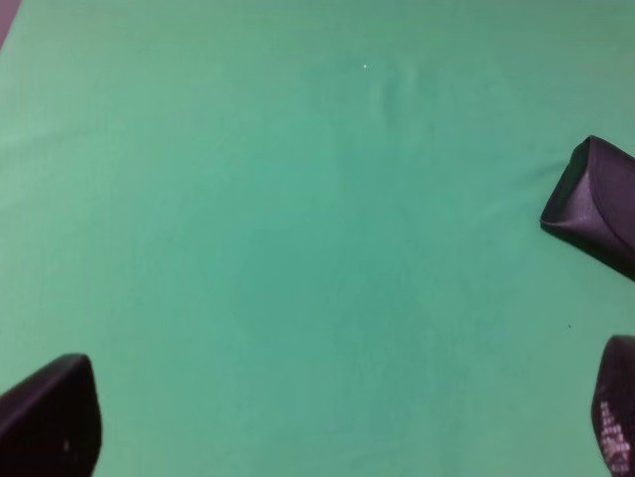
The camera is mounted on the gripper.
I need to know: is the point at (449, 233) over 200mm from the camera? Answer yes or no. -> Yes.
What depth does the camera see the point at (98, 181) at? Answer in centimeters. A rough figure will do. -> Roughly 44cm.
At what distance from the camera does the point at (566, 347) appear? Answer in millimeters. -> Roughly 387mm.
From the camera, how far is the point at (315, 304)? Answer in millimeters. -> Roughly 401mm.
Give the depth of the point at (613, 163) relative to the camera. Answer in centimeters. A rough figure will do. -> Roughly 40cm.
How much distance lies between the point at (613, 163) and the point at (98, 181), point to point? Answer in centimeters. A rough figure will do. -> Roughly 36cm.
